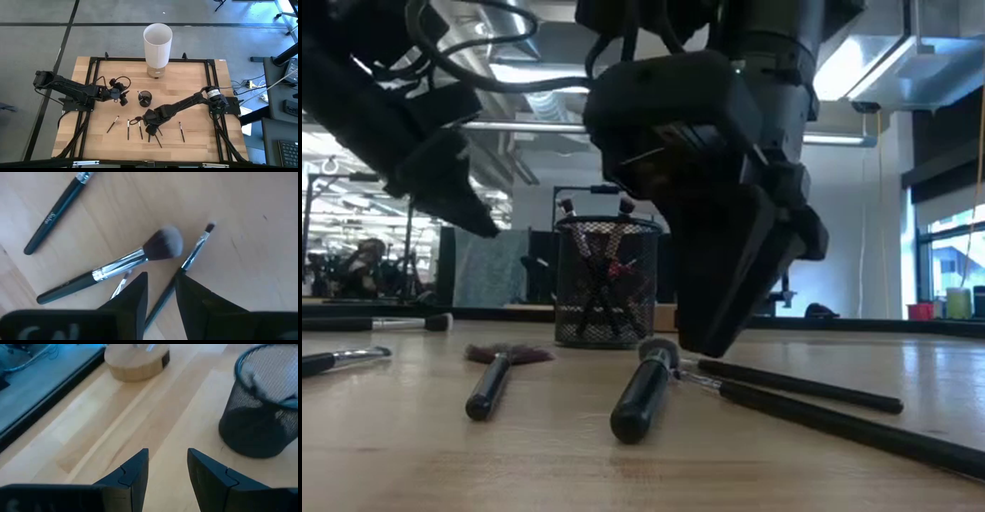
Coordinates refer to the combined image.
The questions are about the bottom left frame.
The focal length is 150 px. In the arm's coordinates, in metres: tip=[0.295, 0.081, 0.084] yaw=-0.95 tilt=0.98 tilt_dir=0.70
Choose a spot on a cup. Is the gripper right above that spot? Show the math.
Cup: pixel (261, 414)
Going straight down, the gripper lands at: (168, 490)
Error right in the picture ≈ 0.092 m
Error up in the picture ≈ 0.044 m
Picture right, in the arm's axes = (cos(yaw), sin(yaw)) = (cos(-0.95), sin(-0.95)) = (0.582, -0.813)
Picture up, in the arm's axes = (-sin(yaw), cos(yaw)) = (0.813, 0.582)
Move = error right * picture right + error up * picture up = 0.092 * (0.582, -0.813) + 0.044 * (0.813, 0.582) = (0.089, -0.049) m
Goal = tip + move = (0.295, 0.081) + (0.089, -0.049) = (0.384, 0.032) m
Distance to move = sqrt(0.089^2 + (-0.049)^2) = 0.102 m
Lined up (within 0.02 m)? 0.102 >= 0.02, so no
